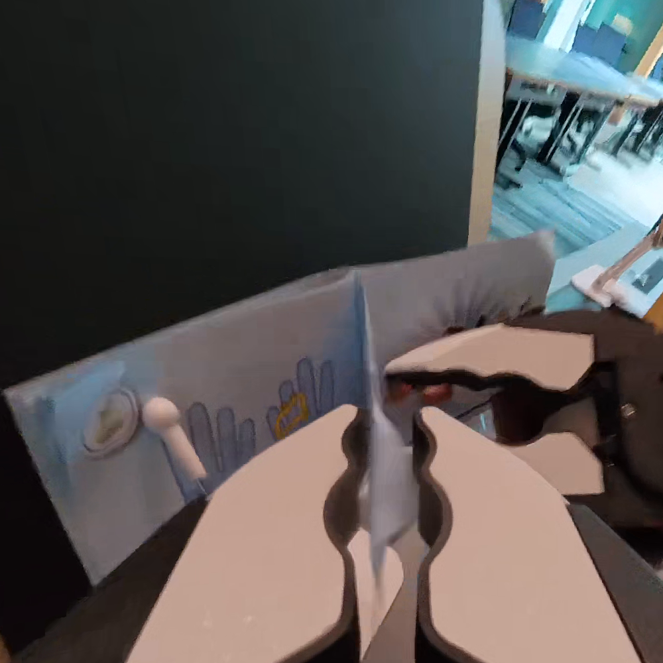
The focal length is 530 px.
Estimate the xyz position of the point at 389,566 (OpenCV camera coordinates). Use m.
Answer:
(0.051, 0.201, 0.419)

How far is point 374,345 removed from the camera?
244 mm

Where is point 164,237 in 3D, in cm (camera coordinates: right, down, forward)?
(-4.3, -2.2, 16.0)

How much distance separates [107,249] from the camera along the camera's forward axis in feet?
0.484

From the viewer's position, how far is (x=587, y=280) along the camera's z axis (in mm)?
1182

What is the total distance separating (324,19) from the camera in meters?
0.202

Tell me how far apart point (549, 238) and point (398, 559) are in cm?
27.9

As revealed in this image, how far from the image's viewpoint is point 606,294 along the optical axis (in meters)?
1.155

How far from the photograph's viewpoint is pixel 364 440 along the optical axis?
4.83 inches

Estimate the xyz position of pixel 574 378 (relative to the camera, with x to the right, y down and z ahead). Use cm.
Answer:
(10.8, 2.1, 22.4)

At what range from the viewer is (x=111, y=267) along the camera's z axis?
149 mm

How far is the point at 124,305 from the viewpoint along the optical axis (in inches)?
6.03

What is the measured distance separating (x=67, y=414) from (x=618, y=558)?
128mm

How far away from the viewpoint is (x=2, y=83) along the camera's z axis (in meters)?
0.127
